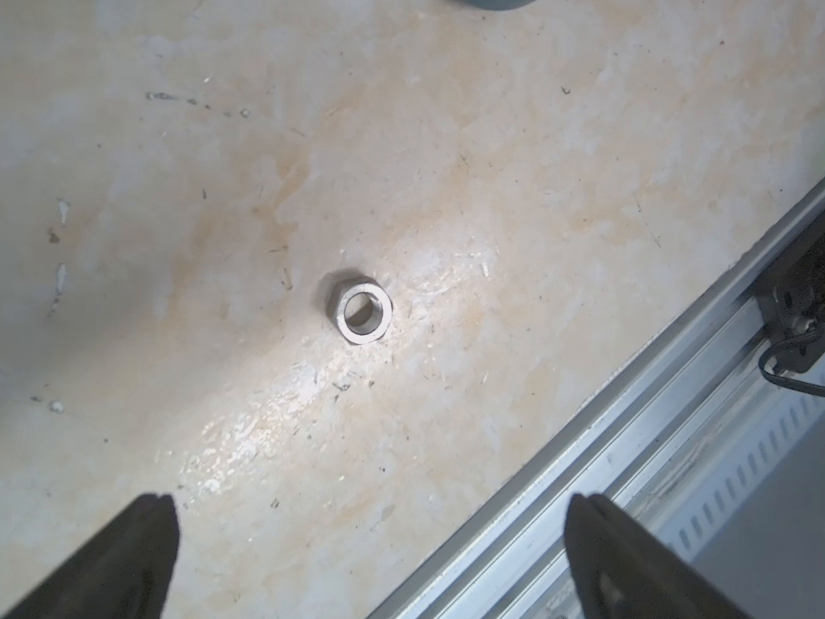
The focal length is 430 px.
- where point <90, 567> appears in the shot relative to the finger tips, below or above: Below.
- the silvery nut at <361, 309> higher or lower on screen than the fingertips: Higher.
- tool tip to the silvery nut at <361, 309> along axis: 88 mm.
